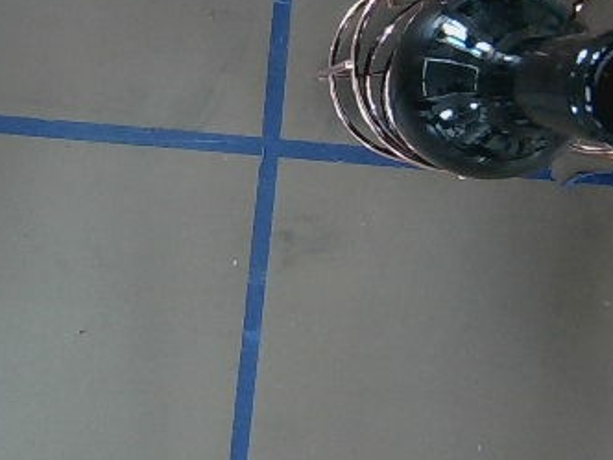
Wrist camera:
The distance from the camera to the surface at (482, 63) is 28 cm.
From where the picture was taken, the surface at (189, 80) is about 45 cm away.
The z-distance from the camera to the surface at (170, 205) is 46 cm.
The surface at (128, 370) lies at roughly 47 cm from the camera.
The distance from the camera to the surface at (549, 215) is 48 cm.
